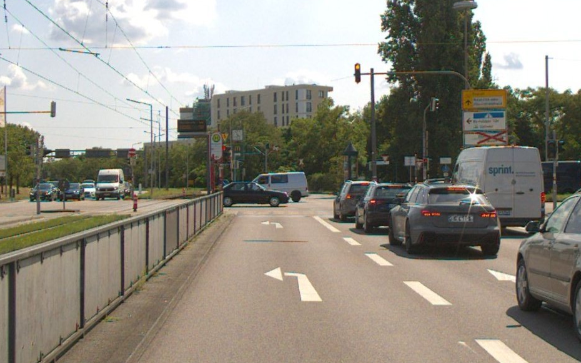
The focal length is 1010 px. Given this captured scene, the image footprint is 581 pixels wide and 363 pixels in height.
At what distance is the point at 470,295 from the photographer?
44.3 ft

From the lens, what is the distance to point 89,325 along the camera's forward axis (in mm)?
9179

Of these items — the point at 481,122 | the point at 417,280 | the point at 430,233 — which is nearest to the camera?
the point at 417,280

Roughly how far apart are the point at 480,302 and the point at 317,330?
320 cm

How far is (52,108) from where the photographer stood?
261 ft

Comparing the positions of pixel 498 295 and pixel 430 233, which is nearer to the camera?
pixel 498 295

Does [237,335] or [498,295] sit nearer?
[237,335]

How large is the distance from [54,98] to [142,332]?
72756 millimetres

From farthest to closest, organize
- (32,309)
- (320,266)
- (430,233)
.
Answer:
(430,233)
(320,266)
(32,309)

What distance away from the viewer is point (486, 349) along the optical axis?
9224 millimetres

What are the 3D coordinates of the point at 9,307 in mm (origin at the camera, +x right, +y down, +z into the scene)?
(-1761, 748, 6317)

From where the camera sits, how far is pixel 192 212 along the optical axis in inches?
917

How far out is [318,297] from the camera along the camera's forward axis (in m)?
13.2

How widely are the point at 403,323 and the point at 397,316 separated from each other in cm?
66

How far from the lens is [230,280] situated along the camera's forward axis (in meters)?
15.2

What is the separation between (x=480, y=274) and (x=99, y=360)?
9.52 m

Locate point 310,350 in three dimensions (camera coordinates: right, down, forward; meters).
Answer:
(0.18, 1.45, 9.12)

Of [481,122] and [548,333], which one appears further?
[481,122]

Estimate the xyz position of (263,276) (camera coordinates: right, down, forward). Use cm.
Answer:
(-42, 141, 1572)

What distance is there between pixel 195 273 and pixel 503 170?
15877 millimetres

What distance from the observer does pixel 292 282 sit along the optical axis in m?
14.8

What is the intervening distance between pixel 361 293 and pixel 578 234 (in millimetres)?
4664

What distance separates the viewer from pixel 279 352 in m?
9.12
